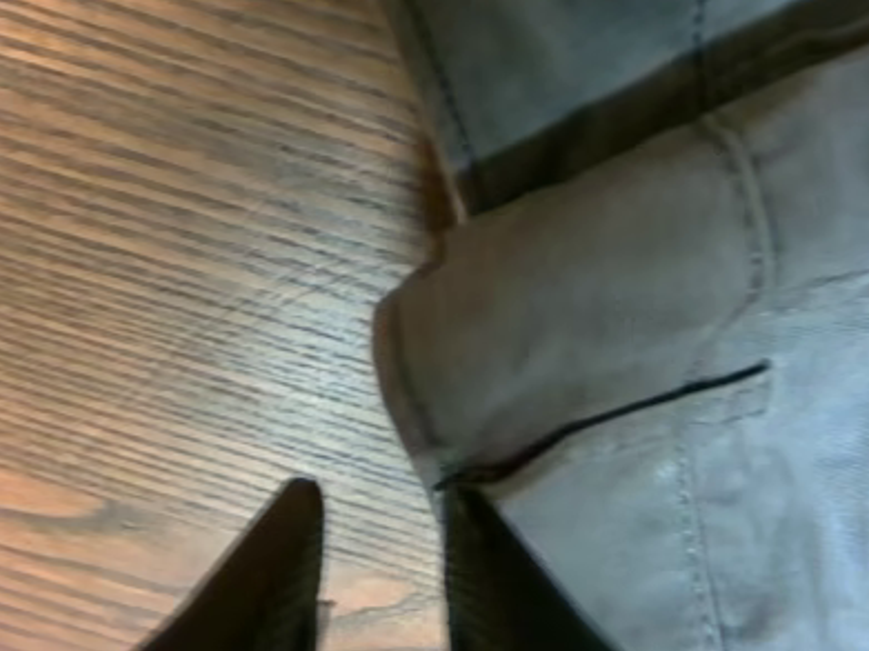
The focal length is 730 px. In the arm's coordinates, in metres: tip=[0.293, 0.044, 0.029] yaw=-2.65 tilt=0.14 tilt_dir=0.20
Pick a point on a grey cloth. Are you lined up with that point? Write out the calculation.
Grey cloth: at (754, 56)
Where the gripper would land: (395, 454)
Gap right in the image ≈ 0.046 m
Gap up in the image ≈ 0.056 m
Image right, in the arm's axes = (cos(yaw), sin(yaw)) = (cos(-2.65), sin(-2.65)) = (-0.882, -0.472)
Image up, in the arm's axes = (-sin(yaw), cos(yaw)) = (0.472, -0.882)
Move = gap right · image right + gap up · image up = 0.046 · (-0.882, -0.472) + 0.056 · (0.472, -0.882) = (-0.014, -0.071) m
New position = tip + move = (0.293, 0.044) + (-0.014, -0.071) = (0.279, -0.027) m
Distance to move = √((-0.014)² + (-0.071)²) = 0.072 m
Lined up (within 0.02 m)? 0.072 ≥ 0.02, so no
